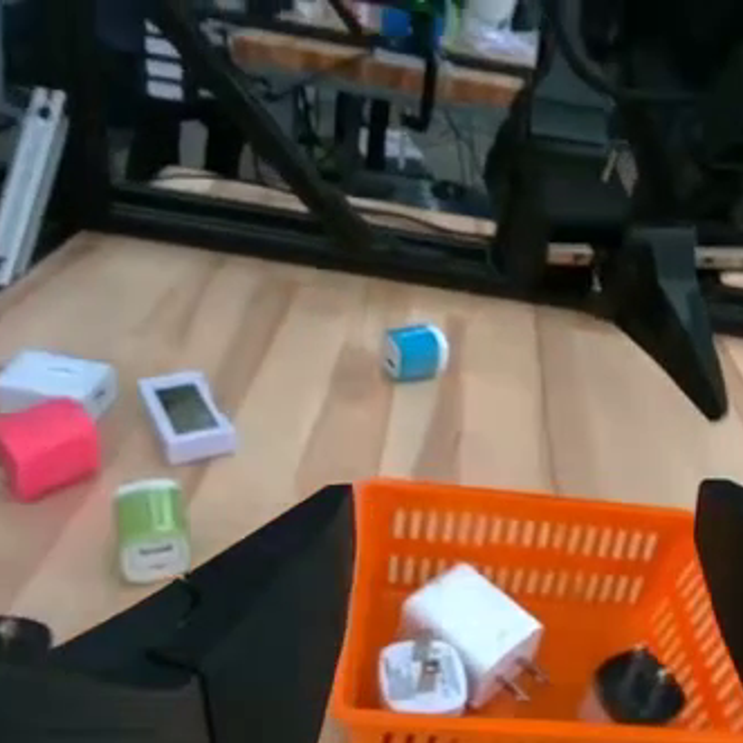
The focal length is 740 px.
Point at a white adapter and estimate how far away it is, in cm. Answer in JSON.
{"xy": [461, 613], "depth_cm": 29.3}
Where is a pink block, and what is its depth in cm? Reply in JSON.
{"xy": [46, 436], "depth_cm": 33.5}
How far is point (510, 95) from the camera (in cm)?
147.7
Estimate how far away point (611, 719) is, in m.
0.26
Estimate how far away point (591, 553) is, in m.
0.33
